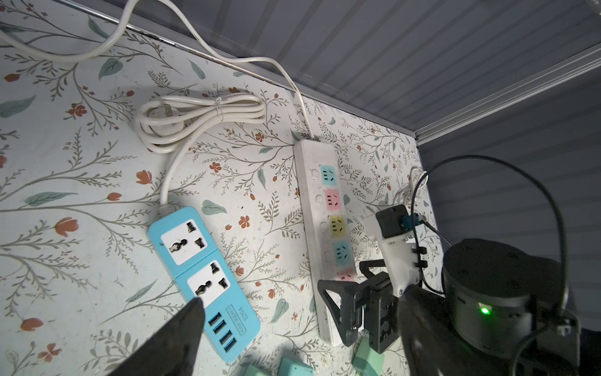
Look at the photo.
With respect to the TCP, which is closer, the white power strip seen at column 315, row 159 or the blue power strip seen at column 195, row 263?
(a) the white power strip (b) the blue power strip
(b)
